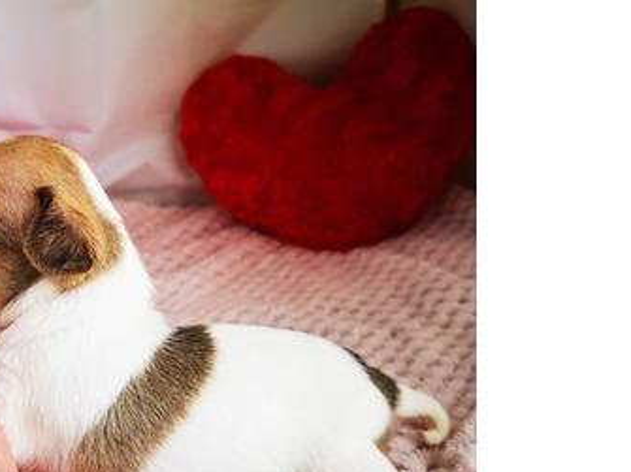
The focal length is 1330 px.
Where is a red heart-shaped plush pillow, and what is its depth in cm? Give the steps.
Pixel: (339, 134)
Endpoints: (200, 175), (475, 93)
Apparent size = √((475 − 200)² + (175 − 93)²) = 287 px
True size ≈ 28.0 cm
Depth = focal length × true size / apparent size = 1330 × 28.0 / 287 = 129.8 cm
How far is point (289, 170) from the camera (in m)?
1.284
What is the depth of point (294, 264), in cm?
128.0
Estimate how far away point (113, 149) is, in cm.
136.8
